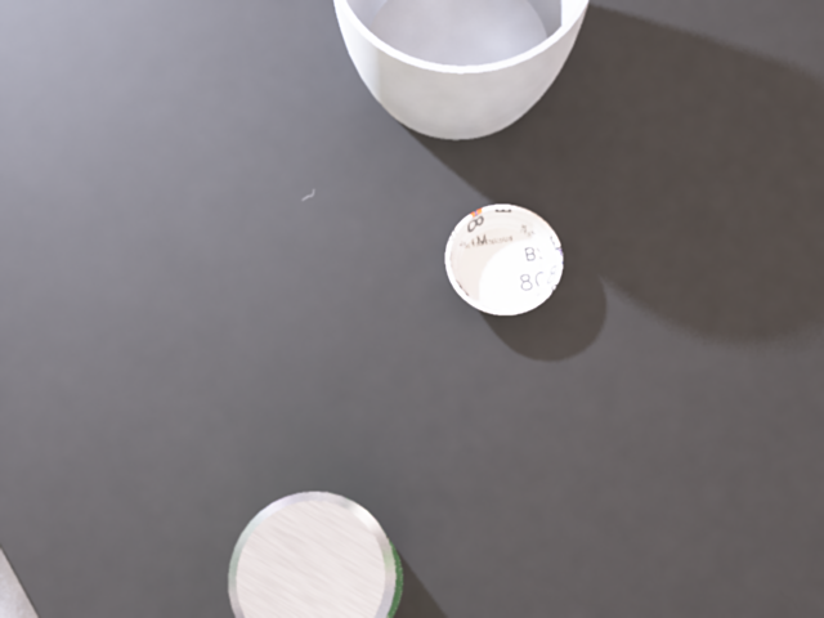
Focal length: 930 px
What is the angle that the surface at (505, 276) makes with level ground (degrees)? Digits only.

0

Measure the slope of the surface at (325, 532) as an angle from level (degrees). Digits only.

0

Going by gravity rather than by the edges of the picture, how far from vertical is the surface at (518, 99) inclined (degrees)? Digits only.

6

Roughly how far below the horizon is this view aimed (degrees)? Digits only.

73

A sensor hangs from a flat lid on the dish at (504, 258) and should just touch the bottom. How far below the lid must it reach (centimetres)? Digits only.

1.3

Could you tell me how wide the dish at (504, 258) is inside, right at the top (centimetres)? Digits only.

6.0

